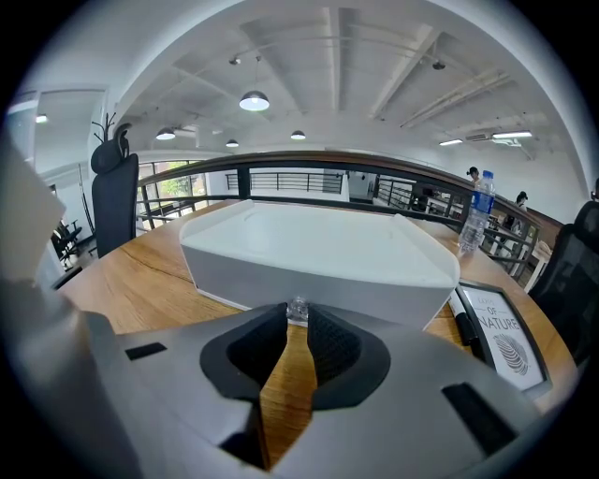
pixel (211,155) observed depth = 4.66 m
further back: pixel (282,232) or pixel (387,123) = pixel (387,123)
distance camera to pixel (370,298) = 0.10 m
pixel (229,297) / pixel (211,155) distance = 6.63 m
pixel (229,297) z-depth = 0.13 m
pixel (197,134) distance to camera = 3.19 m
